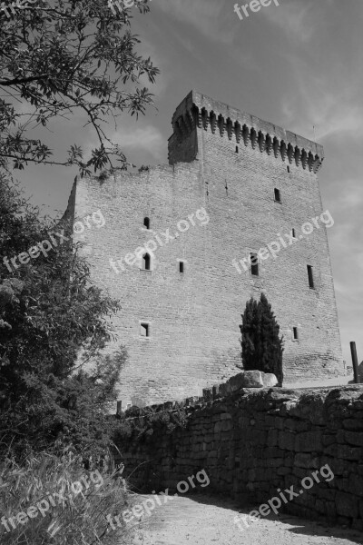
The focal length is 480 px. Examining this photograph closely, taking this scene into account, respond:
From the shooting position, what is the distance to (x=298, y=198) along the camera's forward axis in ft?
81.6

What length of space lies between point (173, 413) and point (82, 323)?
382cm

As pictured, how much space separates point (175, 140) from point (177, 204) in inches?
215

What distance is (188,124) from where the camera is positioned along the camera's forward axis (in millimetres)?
22781

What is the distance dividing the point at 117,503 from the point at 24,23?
16.4 feet

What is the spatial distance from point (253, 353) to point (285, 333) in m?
3.46

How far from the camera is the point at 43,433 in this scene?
29.5 feet

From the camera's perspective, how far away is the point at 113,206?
18594 mm

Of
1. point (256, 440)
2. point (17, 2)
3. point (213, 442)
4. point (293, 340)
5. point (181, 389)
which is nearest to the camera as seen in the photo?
point (17, 2)

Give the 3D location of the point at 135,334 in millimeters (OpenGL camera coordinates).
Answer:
(-1682, -2281, -17500)

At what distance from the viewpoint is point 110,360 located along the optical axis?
13961mm

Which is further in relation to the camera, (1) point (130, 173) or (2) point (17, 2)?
(1) point (130, 173)

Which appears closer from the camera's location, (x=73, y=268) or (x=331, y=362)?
(x=73, y=268)

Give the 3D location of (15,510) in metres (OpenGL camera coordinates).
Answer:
(-1.36, -1.95, -3.91)

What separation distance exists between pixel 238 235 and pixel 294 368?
21.1 ft

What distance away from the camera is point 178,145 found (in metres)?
23.8

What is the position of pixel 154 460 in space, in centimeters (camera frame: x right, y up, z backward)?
(-56, -392, -998)

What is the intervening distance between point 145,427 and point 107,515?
20.0 ft

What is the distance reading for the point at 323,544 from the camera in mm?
4277

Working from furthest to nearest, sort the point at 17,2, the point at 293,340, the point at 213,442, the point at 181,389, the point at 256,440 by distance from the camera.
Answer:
the point at 293,340 > the point at 181,389 > the point at 213,442 > the point at 256,440 > the point at 17,2

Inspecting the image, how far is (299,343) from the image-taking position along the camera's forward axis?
71.5 feet

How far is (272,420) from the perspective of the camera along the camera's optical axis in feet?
21.3

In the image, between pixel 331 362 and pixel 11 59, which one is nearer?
pixel 11 59
